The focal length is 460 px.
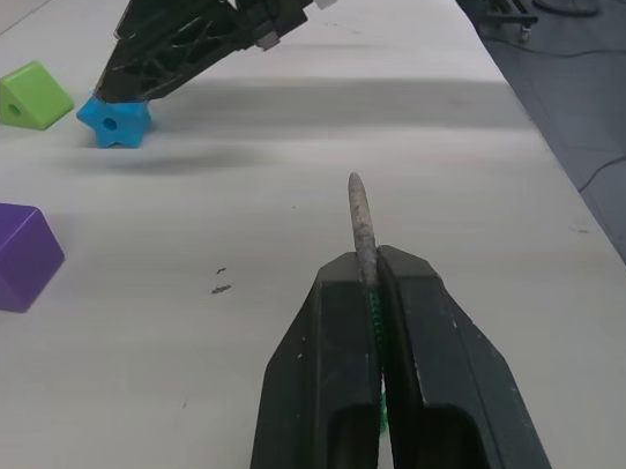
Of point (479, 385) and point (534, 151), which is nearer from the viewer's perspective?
point (479, 385)

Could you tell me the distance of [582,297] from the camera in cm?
17.4

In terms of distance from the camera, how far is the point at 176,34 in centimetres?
19.7

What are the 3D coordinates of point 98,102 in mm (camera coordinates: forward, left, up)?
(237, 111, 69)

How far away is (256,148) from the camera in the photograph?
250mm

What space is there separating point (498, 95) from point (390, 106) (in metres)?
0.07

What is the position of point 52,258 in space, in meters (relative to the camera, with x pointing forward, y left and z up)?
(0.186, 0.105, -0.009)

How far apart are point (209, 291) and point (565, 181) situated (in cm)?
18.1

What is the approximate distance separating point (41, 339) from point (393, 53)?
0.29 meters

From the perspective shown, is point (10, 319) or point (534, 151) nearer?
point (10, 319)

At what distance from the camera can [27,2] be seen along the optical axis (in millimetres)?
457

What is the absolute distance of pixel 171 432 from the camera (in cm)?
14.0

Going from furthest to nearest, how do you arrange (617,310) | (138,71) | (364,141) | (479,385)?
(364,141)
(138,71)
(617,310)
(479,385)

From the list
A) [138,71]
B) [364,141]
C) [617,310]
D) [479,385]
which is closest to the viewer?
[479,385]

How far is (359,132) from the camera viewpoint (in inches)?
10.30

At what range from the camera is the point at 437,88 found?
300 millimetres

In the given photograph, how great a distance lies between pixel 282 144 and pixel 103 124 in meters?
0.10

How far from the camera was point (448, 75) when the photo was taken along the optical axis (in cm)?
31.2

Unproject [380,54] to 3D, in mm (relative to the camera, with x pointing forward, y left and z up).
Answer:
(340, -51, 136)

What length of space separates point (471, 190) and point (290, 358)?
179mm

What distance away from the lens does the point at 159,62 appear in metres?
0.21

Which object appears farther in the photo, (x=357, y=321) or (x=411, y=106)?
(x=411, y=106)

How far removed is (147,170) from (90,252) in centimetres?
5.8
